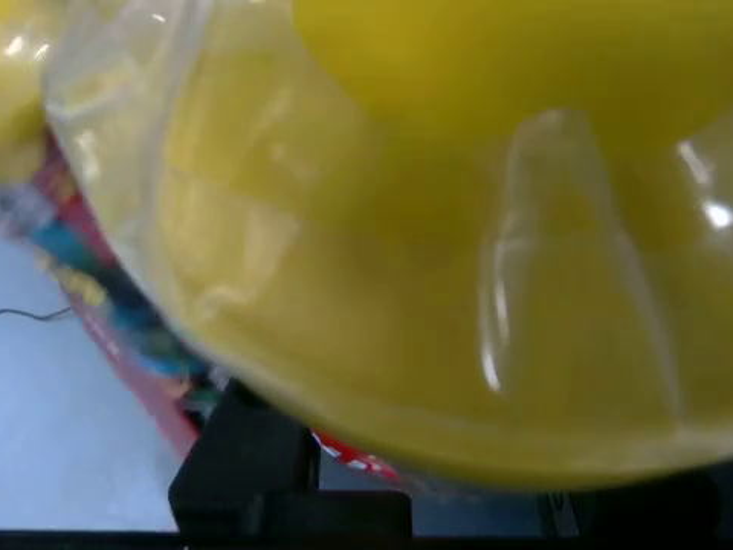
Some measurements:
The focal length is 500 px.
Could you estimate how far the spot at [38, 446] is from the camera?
The distance from the camera to the spot at [38, 446] is 4.0 feet.

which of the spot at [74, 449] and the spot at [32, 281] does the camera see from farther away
When the spot at [74, 449] and the spot at [32, 281] are compared by camera distance, the farther is the spot at [32, 281].

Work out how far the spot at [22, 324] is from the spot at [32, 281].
The spot at [32, 281] lies at a distance from the spot at [22, 324] of about 0.4 feet.

